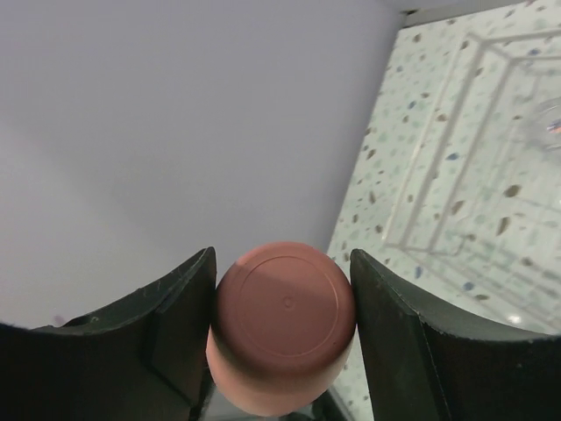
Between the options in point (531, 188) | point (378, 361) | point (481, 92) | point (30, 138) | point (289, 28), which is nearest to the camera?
point (378, 361)

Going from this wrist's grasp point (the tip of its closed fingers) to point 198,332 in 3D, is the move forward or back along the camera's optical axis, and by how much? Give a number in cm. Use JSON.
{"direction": "back", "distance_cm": 3.7}

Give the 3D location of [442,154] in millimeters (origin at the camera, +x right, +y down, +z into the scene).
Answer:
(242, -95, 537)

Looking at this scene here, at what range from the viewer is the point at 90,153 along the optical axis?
0.582 metres

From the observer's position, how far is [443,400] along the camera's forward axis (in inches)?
2.41

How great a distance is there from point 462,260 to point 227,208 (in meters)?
0.438

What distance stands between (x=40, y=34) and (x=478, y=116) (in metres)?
0.652

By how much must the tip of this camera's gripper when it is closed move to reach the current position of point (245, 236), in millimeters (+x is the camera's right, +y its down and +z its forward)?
(-88, 26, 593)

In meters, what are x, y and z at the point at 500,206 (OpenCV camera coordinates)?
(0.275, -0.012, 0.440)

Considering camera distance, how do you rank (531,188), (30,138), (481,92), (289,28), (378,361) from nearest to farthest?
1. (378,361)
2. (531,188)
3. (481,92)
4. (30,138)
5. (289,28)

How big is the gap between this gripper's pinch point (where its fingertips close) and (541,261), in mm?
378

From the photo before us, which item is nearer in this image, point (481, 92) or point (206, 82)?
point (481, 92)

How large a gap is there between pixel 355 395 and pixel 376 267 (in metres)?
0.610

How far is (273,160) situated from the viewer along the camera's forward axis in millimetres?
709

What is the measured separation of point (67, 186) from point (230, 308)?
1.940 feet

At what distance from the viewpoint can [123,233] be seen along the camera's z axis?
648 mm

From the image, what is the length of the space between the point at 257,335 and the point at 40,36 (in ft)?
2.006

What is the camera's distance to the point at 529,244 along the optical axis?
15.82 inches

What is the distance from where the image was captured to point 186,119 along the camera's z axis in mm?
621

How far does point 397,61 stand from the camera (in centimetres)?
66.5

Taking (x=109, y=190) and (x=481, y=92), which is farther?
(x=109, y=190)

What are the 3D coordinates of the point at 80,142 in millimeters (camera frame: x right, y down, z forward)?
(-347, -123, 571)

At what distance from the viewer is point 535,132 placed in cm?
41.5

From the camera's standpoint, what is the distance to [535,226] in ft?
1.311

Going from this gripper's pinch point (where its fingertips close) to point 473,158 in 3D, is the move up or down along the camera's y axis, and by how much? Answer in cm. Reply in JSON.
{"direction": "up", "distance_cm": 9.9}

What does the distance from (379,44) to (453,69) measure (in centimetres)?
22.1
